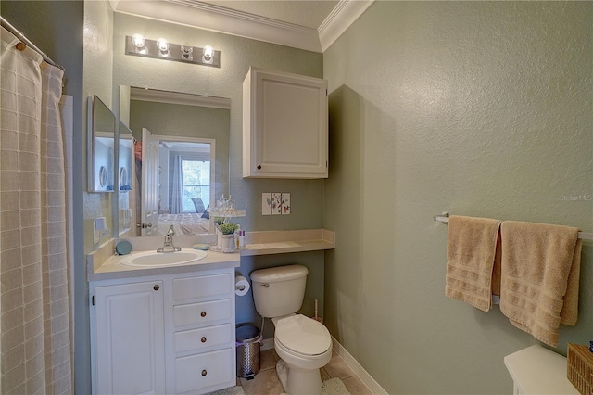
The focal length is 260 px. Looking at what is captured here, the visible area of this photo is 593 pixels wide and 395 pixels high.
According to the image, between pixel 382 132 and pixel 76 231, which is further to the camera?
pixel 382 132

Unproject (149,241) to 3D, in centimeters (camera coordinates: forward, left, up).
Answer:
(199, 112, -34)

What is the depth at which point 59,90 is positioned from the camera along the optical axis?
127 cm

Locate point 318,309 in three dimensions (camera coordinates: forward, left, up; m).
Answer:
(2.46, -0.21, -1.05)

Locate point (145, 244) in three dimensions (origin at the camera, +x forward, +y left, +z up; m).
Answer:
(1.98, 1.14, -0.36)

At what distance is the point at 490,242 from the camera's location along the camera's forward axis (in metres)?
1.04

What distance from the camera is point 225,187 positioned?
2168 mm

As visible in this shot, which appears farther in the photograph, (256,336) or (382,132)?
(256,336)

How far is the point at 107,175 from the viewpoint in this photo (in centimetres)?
166

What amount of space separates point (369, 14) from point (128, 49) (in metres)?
1.74

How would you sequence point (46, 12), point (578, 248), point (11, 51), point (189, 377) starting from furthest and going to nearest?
point (189, 377), point (46, 12), point (11, 51), point (578, 248)

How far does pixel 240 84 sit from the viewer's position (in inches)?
86.1

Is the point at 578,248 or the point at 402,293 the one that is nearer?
the point at 578,248

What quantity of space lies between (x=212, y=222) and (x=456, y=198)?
5.64ft

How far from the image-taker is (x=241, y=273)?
2182mm

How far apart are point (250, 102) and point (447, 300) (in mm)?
1733

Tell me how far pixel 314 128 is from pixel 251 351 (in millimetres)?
1774

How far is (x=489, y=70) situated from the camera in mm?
1092

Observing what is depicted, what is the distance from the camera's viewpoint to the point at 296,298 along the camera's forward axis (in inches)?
83.3

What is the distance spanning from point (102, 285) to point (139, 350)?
45 centimetres

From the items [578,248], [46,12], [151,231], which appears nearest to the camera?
[578,248]

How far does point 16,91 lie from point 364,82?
5.99 feet

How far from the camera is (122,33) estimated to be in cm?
190
